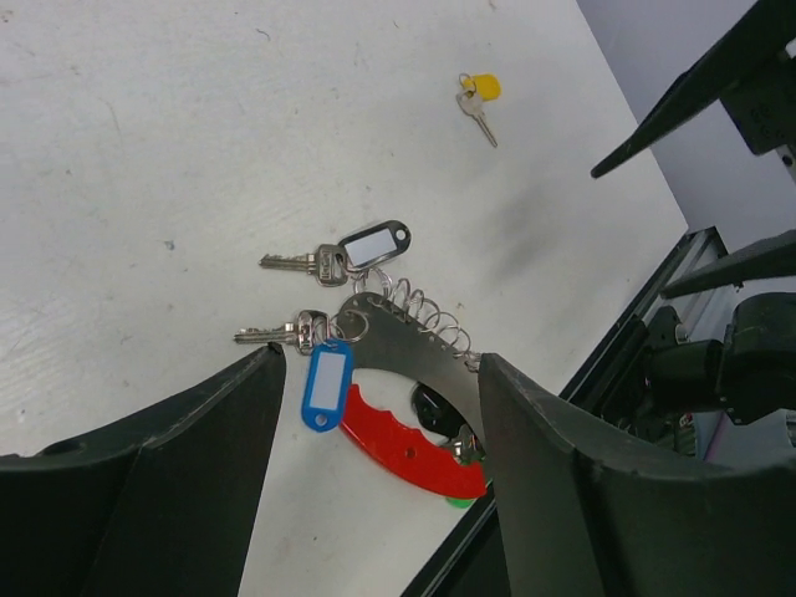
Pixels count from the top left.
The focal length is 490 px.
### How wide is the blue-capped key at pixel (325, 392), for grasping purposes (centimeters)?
The blue-capped key at pixel (325, 392): about 2cm.

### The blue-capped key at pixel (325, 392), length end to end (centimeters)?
About 5cm.

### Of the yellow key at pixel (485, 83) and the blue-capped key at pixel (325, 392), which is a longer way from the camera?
The yellow key, by depth.

